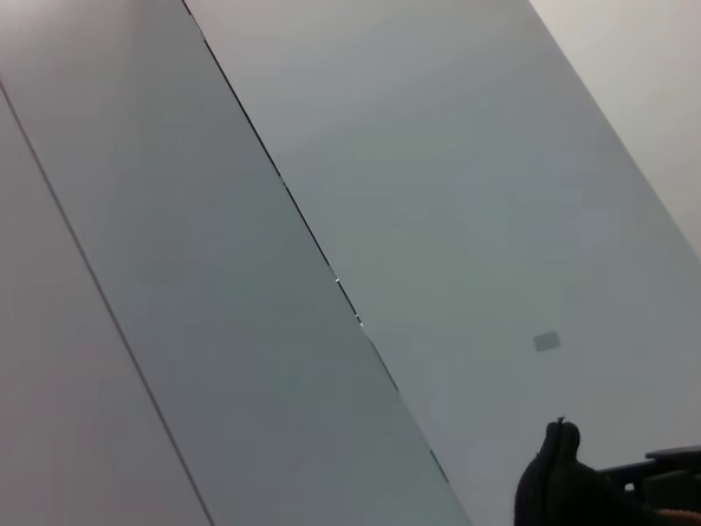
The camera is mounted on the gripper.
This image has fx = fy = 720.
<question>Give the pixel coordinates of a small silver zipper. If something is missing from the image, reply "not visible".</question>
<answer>not visible</answer>
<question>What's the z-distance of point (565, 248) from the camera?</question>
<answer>It's about 89.8 centimetres away.</answer>
